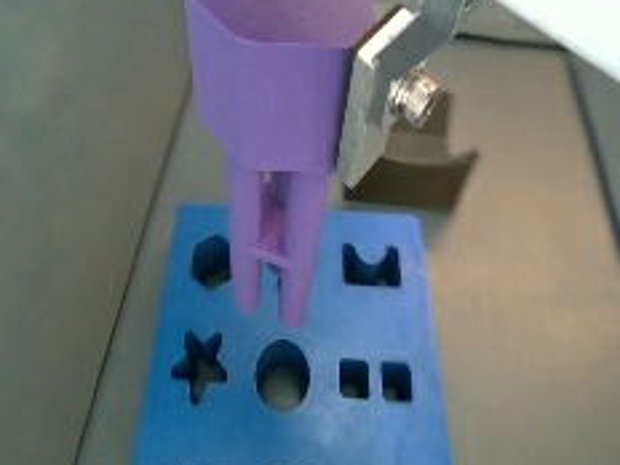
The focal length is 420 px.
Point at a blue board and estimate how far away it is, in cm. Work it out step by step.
Pixel: (364, 415)
Endpoints: (153, 363), (436, 363)
Apparent span = 436 - 153 = 283 px
Real span ≈ 22.4 cm
Distance from the camera = focal length × real span / apparent span = 420 × 22.4 / 283 = 33.2 cm
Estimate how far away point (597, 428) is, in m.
0.347
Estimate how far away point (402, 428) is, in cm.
30.6
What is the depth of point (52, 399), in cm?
33.9
